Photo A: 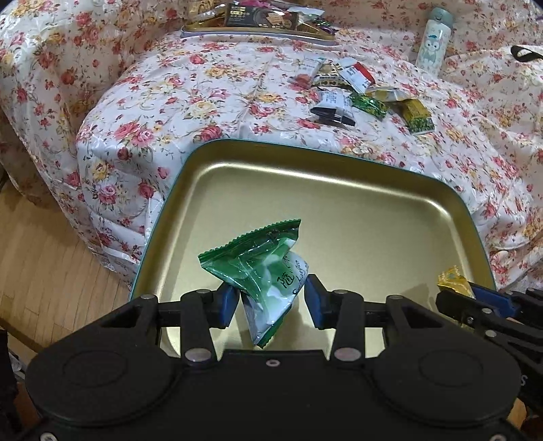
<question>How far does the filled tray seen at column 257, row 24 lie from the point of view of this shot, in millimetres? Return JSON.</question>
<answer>{"answer_mm": 368}</answer>
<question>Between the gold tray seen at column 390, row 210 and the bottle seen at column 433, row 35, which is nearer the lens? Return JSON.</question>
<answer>{"answer": "gold tray"}</answer>
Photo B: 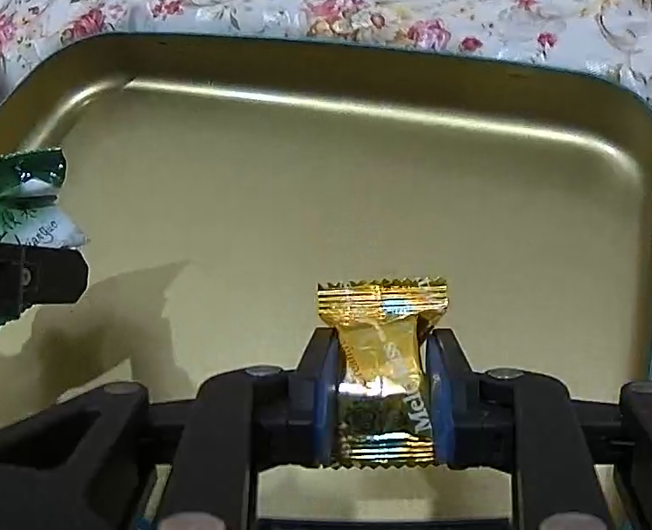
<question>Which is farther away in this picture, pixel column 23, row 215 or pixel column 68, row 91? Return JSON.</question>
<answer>{"answer": "pixel column 68, row 91"}</answer>
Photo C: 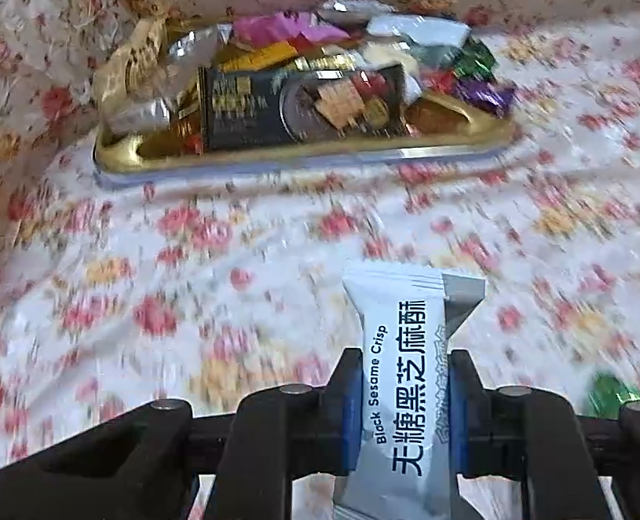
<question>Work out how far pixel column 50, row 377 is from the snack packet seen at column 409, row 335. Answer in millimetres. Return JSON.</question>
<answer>{"answer_mm": 246}</answer>
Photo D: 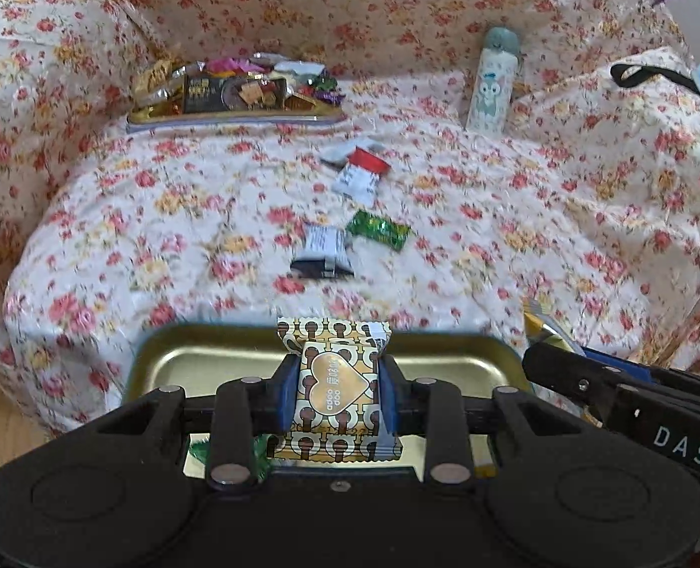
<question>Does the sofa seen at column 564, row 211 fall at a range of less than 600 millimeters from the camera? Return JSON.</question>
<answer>{"answer": true}</answer>
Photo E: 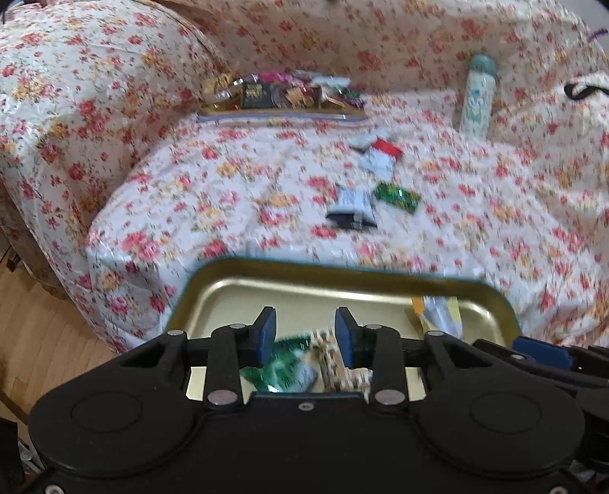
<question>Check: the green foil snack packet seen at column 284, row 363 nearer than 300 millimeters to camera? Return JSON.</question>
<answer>{"answer": true}</answer>
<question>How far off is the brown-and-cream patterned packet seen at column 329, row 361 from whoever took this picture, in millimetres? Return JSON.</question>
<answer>{"answer_mm": 213}</answer>
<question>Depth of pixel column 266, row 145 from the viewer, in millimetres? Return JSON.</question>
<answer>{"answer_mm": 412}</answer>
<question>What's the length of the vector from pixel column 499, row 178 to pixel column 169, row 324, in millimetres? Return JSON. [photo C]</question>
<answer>{"answer_mm": 234}</answer>
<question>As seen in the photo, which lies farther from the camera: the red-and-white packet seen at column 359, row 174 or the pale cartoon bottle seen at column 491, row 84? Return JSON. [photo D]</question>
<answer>{"answer": "pale cartoon bottle"}</answer>
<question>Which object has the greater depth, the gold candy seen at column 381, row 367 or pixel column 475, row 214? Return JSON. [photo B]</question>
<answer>{"answer": "pixel column 475, row 214"}</answer>
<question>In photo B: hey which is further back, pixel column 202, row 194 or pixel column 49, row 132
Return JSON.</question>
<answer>{"answer": "pixel column 49, row 132"}</answer>
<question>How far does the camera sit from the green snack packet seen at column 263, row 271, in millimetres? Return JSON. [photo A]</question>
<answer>{"answer_mm": 134}</answer>
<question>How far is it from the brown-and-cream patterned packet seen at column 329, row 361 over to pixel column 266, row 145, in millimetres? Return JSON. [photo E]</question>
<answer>{"answer_mm": 327}</answer>
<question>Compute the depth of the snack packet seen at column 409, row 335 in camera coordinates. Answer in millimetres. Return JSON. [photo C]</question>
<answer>{"answer_mm": 140}</answer>
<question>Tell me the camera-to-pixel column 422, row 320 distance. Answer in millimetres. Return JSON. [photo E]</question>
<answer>{"answer_mm": 243}</answer>
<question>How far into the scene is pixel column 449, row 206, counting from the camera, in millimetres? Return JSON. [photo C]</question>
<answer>{"answer_mm": 375}</answer>
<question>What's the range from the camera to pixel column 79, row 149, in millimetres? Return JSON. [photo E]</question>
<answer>{"answer_mm": 278}</answer>
